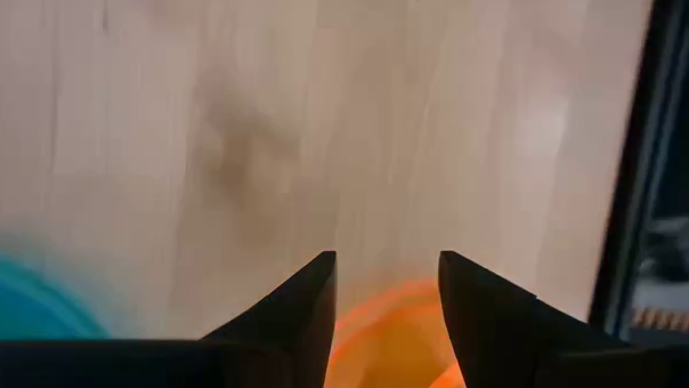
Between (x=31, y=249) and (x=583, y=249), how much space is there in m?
0.276

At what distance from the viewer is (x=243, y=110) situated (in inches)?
6.29

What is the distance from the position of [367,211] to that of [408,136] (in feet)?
0.138

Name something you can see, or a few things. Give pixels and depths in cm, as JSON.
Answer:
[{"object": "teal plate", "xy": [30, 306], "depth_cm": 14.5}]

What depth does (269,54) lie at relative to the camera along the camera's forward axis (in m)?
0.161

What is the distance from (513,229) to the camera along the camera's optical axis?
0.666 feet

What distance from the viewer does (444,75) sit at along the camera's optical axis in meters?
0.182

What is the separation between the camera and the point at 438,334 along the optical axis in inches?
7.66

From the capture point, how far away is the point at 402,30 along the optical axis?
17.4 cm

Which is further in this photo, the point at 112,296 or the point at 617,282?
the point at 617,282

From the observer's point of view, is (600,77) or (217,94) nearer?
(217,94)

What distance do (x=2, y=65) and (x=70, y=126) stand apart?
28 millimetres

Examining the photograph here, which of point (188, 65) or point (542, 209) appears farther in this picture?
point (542, 209)

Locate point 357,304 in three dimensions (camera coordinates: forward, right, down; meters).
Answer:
(0.181, 0.007, 0.054)

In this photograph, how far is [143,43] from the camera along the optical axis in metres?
0.148

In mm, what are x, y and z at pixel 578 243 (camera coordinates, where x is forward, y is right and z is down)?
(217, 141, 30)

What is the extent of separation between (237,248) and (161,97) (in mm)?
70

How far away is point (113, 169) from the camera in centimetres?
14.9
